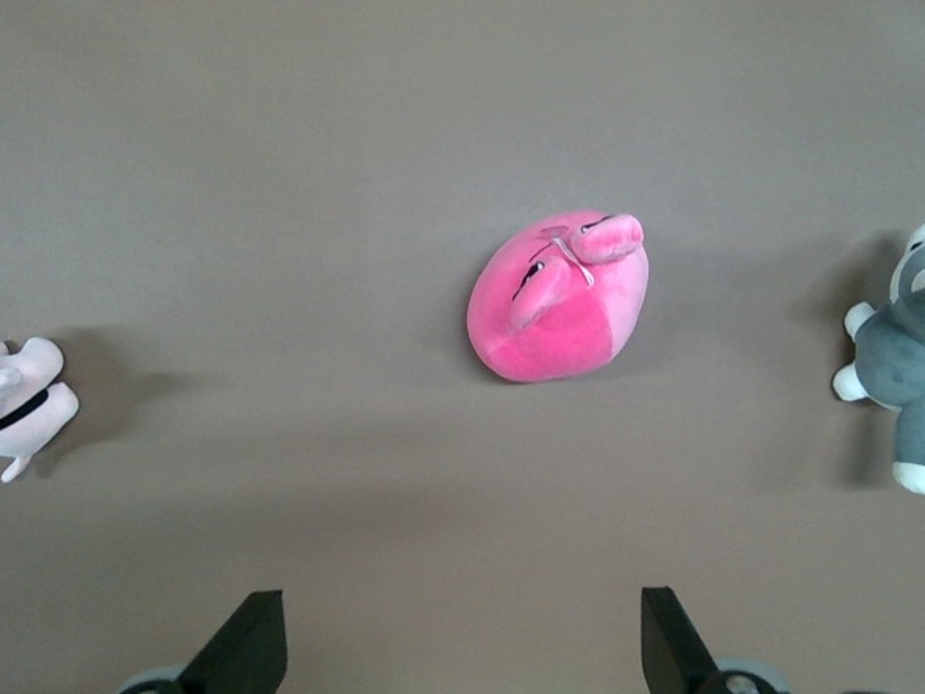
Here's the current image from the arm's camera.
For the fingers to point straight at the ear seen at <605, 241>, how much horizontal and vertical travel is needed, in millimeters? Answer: 94 mm right / 130 mm up
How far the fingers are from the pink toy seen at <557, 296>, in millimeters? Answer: approximately 377 mm
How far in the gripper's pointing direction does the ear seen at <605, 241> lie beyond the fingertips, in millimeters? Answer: approximately 330 mm
